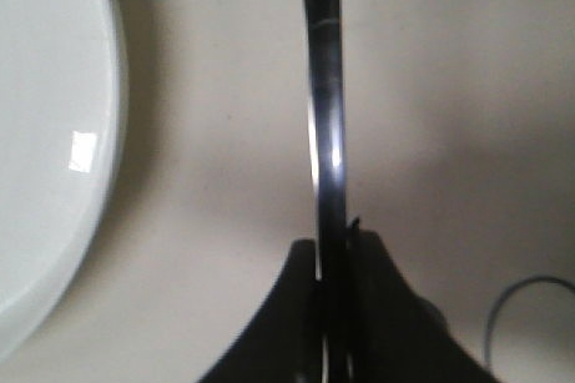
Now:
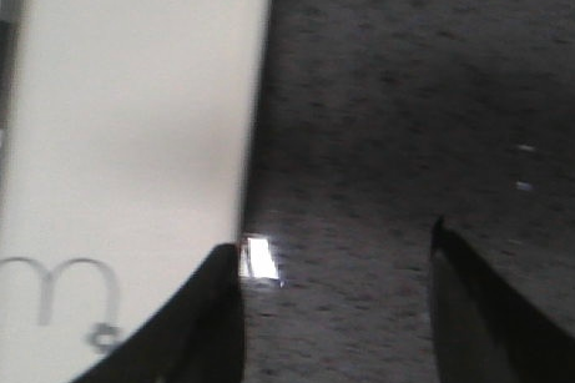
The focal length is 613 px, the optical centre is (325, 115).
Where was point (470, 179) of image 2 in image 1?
out of view
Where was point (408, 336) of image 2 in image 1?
out of view
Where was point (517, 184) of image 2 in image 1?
out of view
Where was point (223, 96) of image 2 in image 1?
out of view
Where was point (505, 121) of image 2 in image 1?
out of view
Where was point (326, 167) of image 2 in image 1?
out of view
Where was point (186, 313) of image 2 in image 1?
on the gripper
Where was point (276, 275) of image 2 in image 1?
out of view
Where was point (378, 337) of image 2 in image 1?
out of view
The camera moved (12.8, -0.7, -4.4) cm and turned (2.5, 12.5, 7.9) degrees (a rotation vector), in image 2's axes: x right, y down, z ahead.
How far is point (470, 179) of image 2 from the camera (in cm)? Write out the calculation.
Same point in image 1: out of view, so can't triangulate
Depth ≈ 21.7 cm
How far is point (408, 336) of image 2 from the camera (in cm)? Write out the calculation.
Same point in image 1: out of view, so can't triangulate
Depth ≈ 21.7 cm
